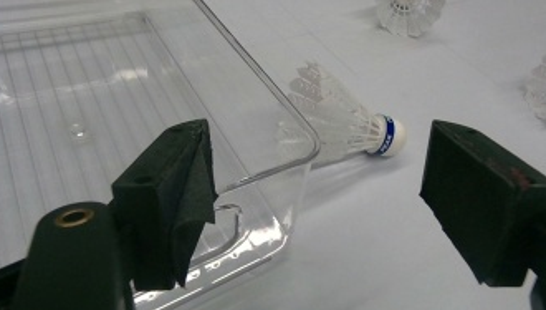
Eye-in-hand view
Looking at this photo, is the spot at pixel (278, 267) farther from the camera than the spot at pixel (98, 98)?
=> No
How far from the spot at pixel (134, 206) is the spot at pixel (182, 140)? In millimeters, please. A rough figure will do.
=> 26 mm
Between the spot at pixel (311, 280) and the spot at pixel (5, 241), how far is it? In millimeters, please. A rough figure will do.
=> 145 mm
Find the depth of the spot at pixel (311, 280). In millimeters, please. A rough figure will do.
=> 175 mm
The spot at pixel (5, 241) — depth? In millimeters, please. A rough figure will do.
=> 175 mm
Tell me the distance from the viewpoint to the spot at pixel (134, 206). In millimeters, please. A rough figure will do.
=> 76 mm
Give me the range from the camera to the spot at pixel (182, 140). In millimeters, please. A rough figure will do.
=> 96 mm
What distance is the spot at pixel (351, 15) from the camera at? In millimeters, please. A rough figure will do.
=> 364 mm
